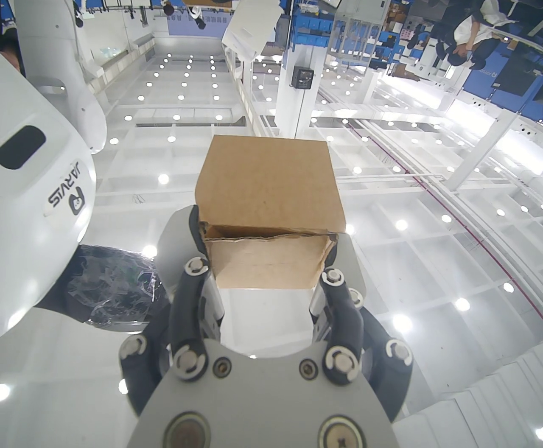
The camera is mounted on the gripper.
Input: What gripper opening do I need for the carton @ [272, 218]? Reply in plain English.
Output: I'd estimate 2.8 inches.
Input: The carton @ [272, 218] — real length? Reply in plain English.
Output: It's about 4.0 inches long.
